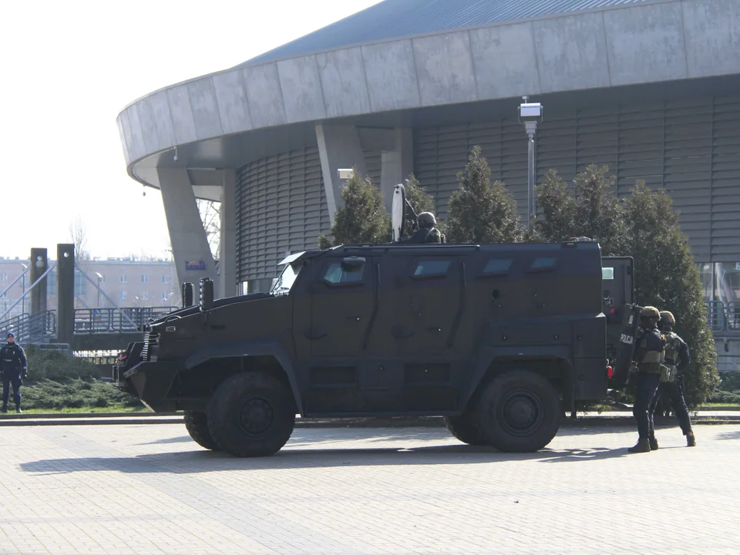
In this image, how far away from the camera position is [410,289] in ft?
44.9

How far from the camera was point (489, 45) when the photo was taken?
2903 cm

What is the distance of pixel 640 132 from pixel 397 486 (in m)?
22.3

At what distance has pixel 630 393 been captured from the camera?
17.9 meters

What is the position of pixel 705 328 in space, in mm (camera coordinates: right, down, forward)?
(5532, 845, 18384)

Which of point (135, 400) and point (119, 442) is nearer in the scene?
point (119, 442)

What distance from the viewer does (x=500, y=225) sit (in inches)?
825

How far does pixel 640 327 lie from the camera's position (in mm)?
14554

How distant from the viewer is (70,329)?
3547 cm

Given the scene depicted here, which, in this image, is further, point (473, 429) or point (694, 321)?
point (694, 321)

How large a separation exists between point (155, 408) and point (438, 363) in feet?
11.3

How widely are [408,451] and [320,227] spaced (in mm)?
24262

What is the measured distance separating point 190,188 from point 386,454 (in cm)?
3199

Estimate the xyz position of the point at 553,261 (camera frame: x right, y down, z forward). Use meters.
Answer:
(2.30, -0.20, 13.97)

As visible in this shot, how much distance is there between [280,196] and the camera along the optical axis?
1599 inches

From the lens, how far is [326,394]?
44.0ft

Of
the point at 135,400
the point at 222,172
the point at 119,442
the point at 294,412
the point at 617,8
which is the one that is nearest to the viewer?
the point at 294,412

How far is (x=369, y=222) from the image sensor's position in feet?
74.5

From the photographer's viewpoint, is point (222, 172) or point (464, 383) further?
point (222, 172)

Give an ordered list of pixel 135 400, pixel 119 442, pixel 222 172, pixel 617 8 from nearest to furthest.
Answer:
1. pixel 119 442
2. pixel 135 400
3. pixel 617 8
4. pixel 222 172

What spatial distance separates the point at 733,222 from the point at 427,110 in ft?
29.1

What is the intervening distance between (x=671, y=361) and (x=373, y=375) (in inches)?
161

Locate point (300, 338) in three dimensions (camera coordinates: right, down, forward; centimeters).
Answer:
(-83, 72, 1337)
